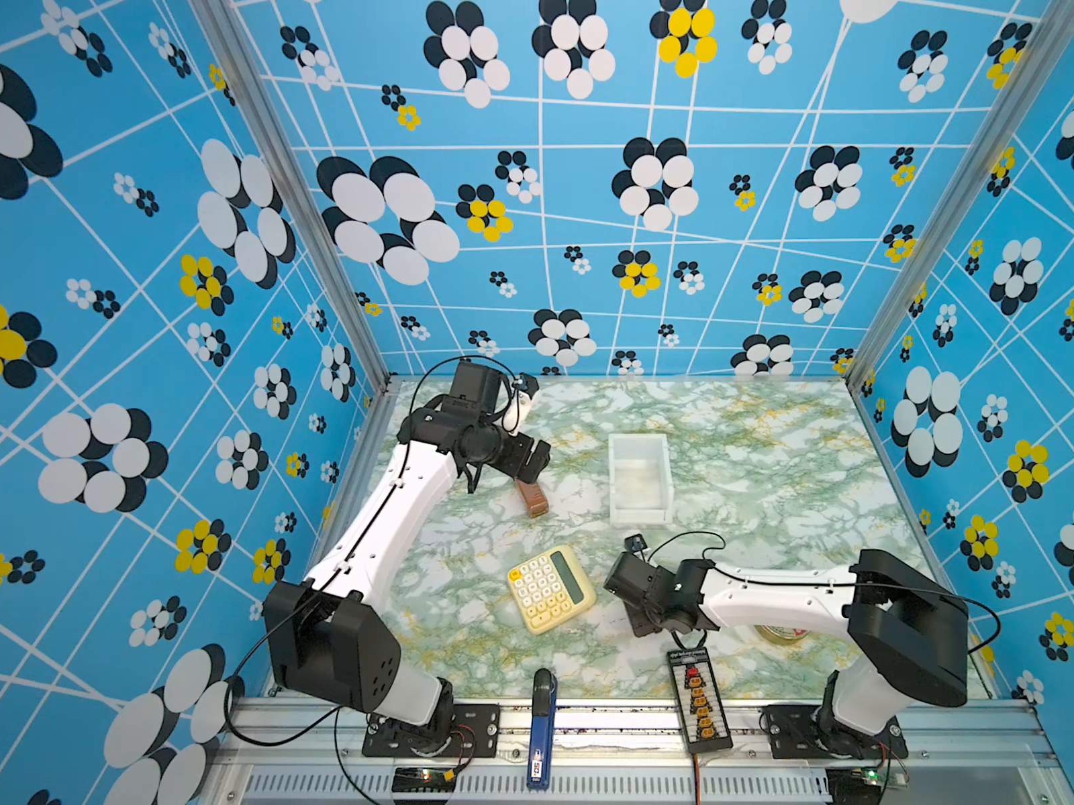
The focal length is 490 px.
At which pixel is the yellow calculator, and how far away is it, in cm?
(549, 589), 86.9 cm
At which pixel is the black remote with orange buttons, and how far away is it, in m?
(701, 706), 0.754 m
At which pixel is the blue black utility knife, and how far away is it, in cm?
(544, 682), 75.4 cm
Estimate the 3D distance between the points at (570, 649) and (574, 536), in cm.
20.6
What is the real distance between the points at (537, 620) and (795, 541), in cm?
51.1
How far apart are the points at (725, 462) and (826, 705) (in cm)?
50.0
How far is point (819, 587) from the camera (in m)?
0.499
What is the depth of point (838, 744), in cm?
65.3
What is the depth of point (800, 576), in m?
0.525
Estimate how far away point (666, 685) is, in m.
0.793
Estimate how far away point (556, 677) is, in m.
0.801
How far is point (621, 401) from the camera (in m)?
1.187
